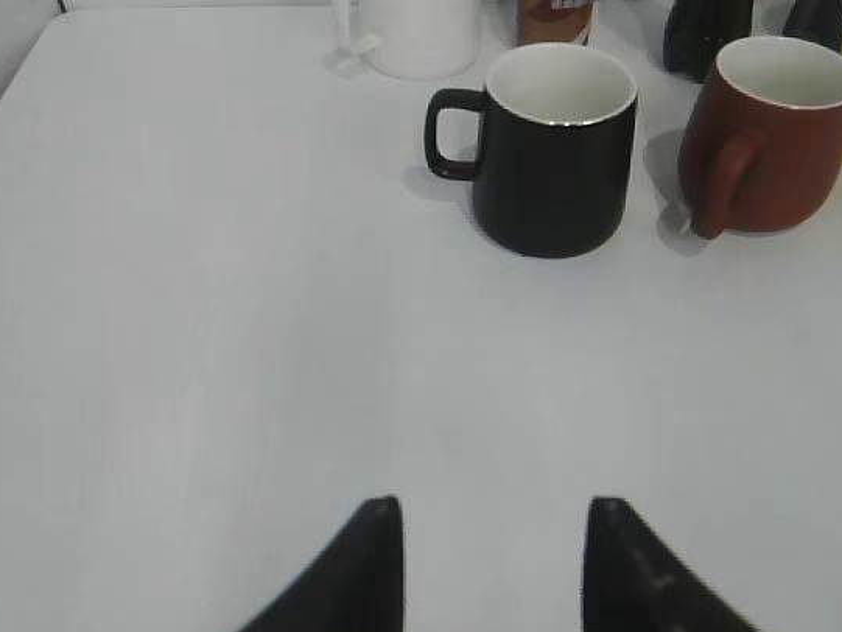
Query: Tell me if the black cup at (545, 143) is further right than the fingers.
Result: Yep.
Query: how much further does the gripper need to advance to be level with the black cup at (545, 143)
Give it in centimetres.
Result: The black cup at (545, 143) is 29.7 centimetres ahead.
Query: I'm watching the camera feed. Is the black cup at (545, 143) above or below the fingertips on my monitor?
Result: The black cup at (545, 143) appears above the fingertips in the camera image.
